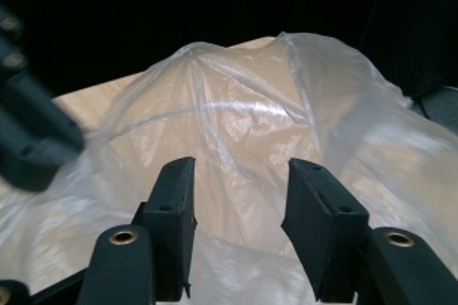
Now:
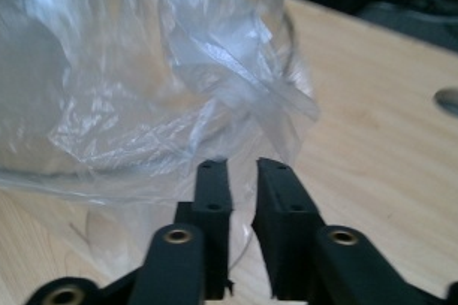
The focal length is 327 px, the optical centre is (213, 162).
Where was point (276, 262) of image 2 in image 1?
on the gripper
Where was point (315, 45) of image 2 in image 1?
[414, 162]
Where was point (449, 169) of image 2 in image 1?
out of view
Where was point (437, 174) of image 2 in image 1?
out of view
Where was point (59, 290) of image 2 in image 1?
on the gripper
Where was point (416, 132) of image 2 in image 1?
out of view
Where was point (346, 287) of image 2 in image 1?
on the gripper
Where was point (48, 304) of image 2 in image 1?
on the gripper
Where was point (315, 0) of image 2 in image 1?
[389, 77]
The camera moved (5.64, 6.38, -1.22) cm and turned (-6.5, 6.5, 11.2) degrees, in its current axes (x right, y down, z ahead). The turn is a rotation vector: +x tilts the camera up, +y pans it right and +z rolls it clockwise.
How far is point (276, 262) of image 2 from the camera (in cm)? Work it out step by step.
Same point in image 1: it moves with the camera, so can't triangulate
Estimated depth ≈ 7.5 cm
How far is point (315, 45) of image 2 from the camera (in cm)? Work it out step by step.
Same point in image 1: (414, 162)
Lens distortion: small
With the camera's turn undone = (414, 162) rotated by (6.5, -6.5, -11.2) degrees = (361, 92)
Shift in y = 92 − 45 = 47 px
Pixels from centre = 92 − 162 = -70 px
Depth = (focal length × move down − pixels from centre × move ahead) ÷ shift = (327 × 6.38 − (-70) × (-1.22)) ÷ 47 = (2086.26 − 85.4) ÷ 47 = 2000.86 ÷ 47 = 42.6 cm
